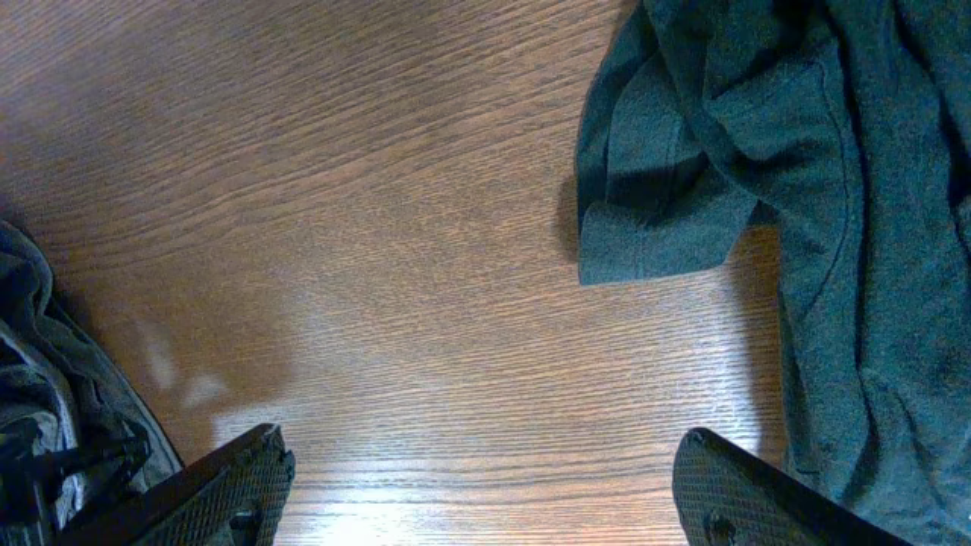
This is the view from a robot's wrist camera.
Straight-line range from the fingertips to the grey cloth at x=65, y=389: 30.8 cm.
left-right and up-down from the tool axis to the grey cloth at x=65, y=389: Left: 24.2 cm; down: 10.9 cm.
